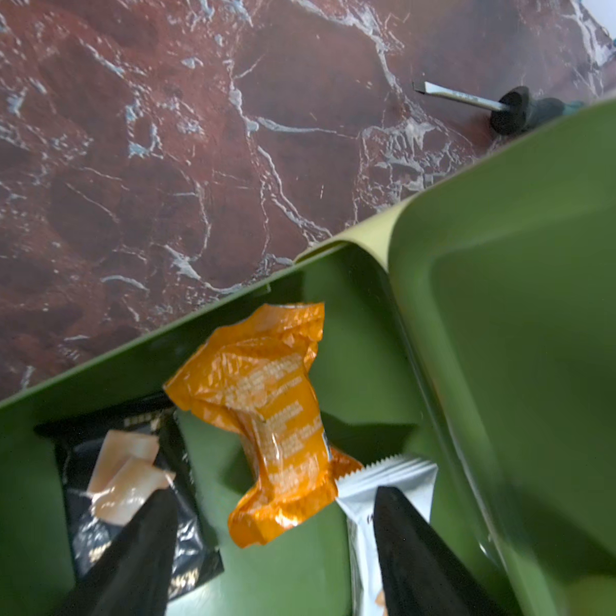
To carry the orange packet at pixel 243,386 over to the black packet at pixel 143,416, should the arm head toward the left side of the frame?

yes

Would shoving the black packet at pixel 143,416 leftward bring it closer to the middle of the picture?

no

